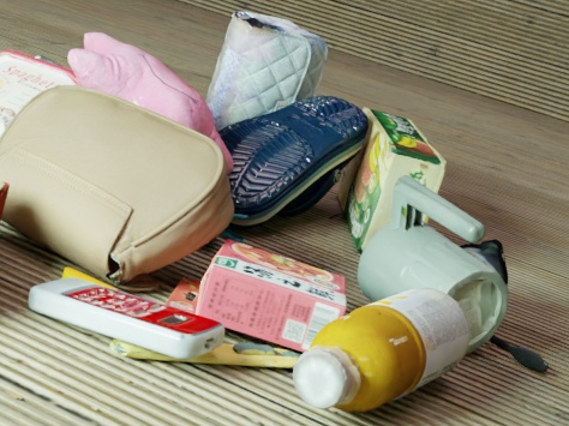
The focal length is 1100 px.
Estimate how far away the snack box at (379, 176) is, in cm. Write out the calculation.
Opposite edges: (396, 115), (358, 251)
Real size across the view: about 15.6 cm
Size in the image = sqrt((396 - 358)^2 + (251 - 115)^2) = 141 px
Depth = focal length * real size / size in the image = 1100 * 15.6 / 141 = 121.7 cm
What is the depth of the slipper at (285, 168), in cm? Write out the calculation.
Opposite edges: (229, 176), (368, 129)
Real size across the view: about 15.5 cm
Size in the image = sqrt((368 - 229)^2 + (176 - 129)^2) = 147 px
Depth = focal length * real size / size in the image = 1100 * 15.5 / 147 = 116.0 cm
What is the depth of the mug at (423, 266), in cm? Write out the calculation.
Opposite edges: (363, 247), (503, 318)
Real size across the view: about 13.1 cm
Size in the image = sqrt((503 - 363)^2 + (318 - 247)^2) = 157 px
Depth = focal length * real size / size in the image = 1100 * 13.1 / 157 = 91.8 cm
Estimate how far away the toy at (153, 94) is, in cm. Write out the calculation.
Opposite edges: (67, 61), (228, 150)
Real size across the view: about 17.5 cm
Size in the image = sqrt((228 - 67)^2 + (150 - 61)^2) = 184 px
Depth = focal length * real size / size in the image = 1100 * 17.5 / 184 = 104.6 cm
